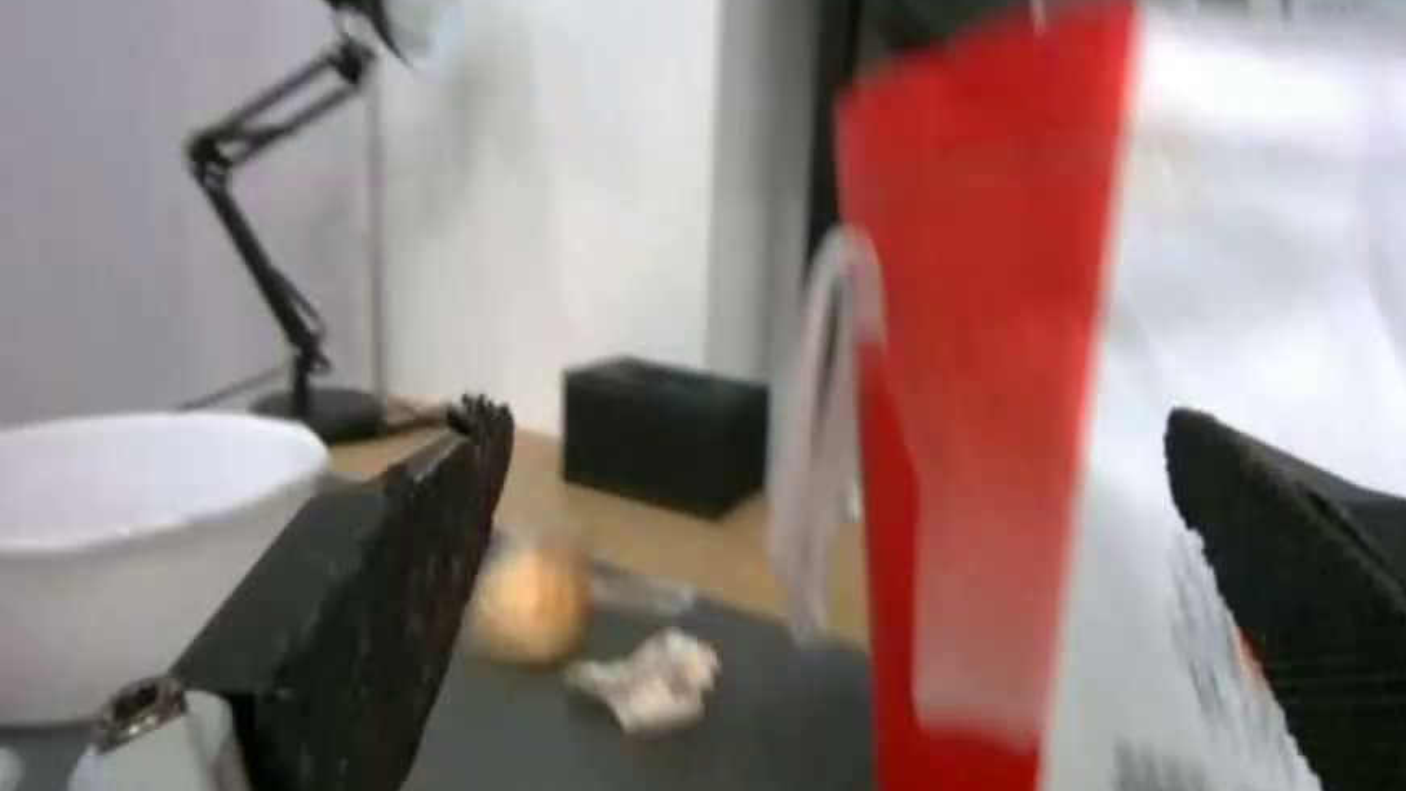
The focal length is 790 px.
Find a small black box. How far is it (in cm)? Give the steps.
Location: (659, 435)
Edge pixels: (563, 416), (764, 457)
Apparent span = √((764 − 563)² + (457 − 416)²) = 205 px
Actual span ≈ 22.2 cm
Distance = focal length × actual span / apparent span = 790 × 22.2 / 205 = 85.6 cm
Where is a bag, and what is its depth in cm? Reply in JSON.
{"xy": [1127, 212], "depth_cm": 16.6}
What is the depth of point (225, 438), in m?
0.583
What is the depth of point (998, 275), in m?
0.189
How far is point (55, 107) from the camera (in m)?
0.976
